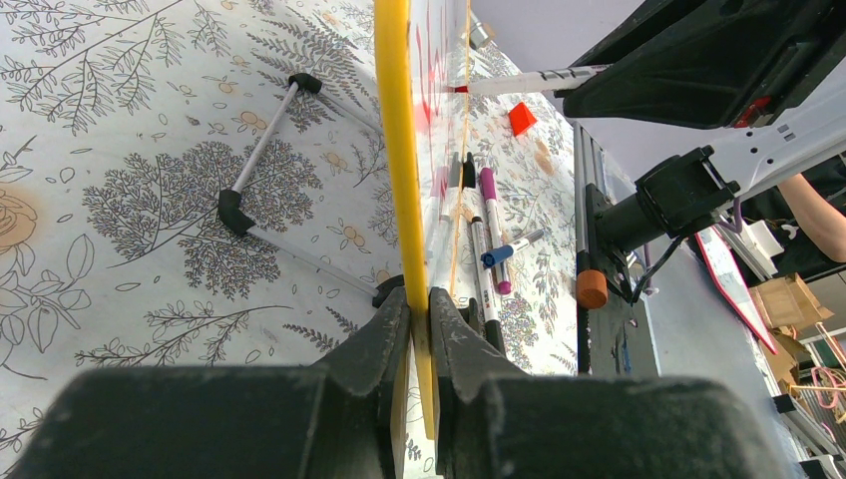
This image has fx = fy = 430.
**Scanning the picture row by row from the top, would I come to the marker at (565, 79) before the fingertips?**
yes

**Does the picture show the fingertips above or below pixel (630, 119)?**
below

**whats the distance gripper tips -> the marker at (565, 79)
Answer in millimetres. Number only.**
140

